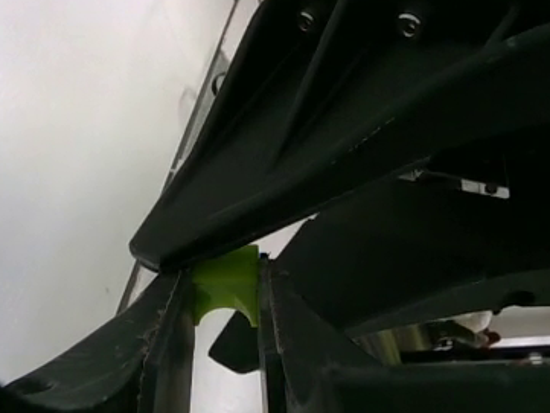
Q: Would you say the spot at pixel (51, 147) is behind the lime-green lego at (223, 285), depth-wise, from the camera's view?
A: yes
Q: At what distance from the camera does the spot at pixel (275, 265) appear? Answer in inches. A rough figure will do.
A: 5 in
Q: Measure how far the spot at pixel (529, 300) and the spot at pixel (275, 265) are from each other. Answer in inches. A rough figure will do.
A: 3 in
